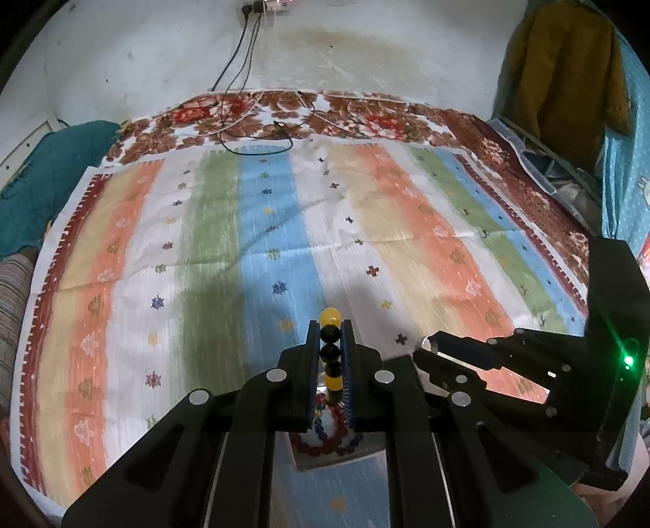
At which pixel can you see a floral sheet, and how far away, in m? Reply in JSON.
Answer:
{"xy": [284, 118], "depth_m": 0.694}

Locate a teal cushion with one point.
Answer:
(45, 179)

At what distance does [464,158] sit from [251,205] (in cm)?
79.1

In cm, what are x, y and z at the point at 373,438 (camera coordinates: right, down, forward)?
(5.1, 19.4, 23.4)

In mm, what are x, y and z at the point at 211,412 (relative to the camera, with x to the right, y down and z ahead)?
(-34, 42, 58)

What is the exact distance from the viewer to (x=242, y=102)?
2.302 ft

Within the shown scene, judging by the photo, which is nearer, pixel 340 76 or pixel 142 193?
pixel 142 193

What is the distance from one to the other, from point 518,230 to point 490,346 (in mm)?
604

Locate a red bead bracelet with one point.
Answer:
[325, 445]

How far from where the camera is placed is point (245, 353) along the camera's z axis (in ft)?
0.921

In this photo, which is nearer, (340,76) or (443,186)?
(443,186)

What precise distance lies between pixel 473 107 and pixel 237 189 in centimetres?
120.5

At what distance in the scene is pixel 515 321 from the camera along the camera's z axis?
355 millimetres

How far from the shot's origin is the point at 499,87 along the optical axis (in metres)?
0.806

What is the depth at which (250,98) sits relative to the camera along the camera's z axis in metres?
0.707

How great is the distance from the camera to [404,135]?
29.81 inches

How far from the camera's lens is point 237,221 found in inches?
16.39

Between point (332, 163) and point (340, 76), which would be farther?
point (340, 76)

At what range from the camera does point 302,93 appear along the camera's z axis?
2.409ft

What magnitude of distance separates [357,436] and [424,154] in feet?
2.540
